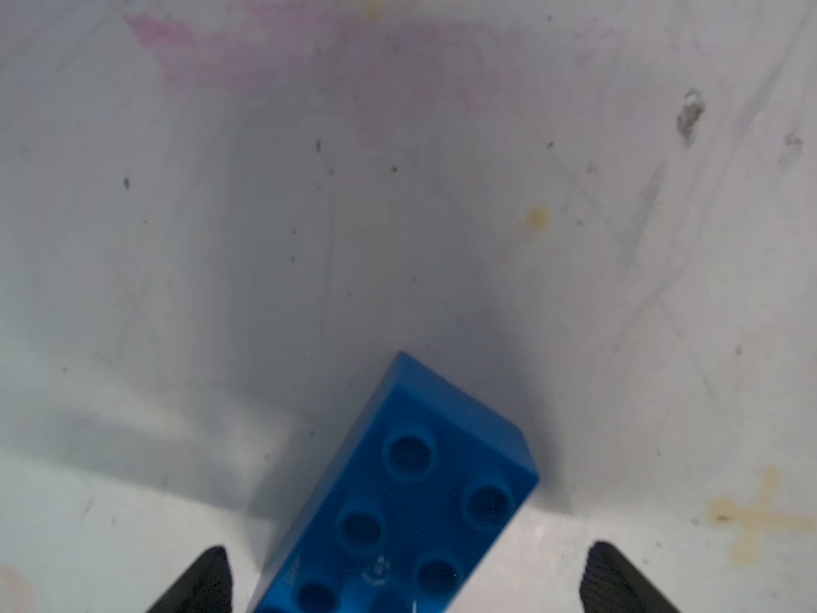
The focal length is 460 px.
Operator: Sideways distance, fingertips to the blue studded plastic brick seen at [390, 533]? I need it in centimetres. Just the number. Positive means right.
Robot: -0.3
